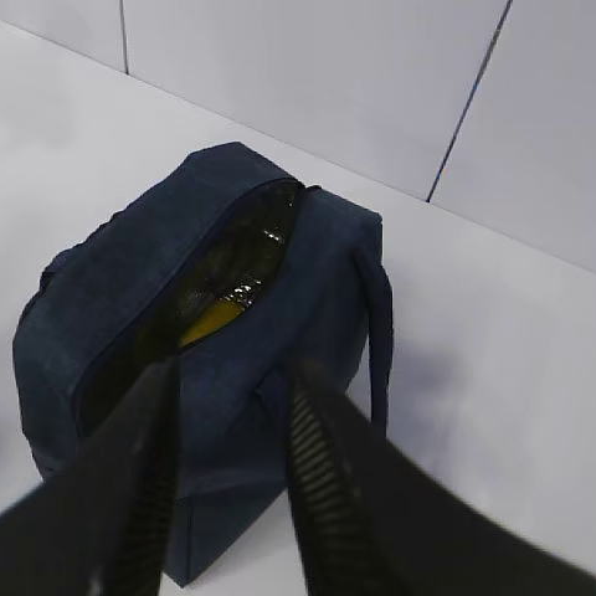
Input: from the fingertips, is the yellow lemon at (206, 323) under 9 cm away
Reply YES or NO.
Output: NO
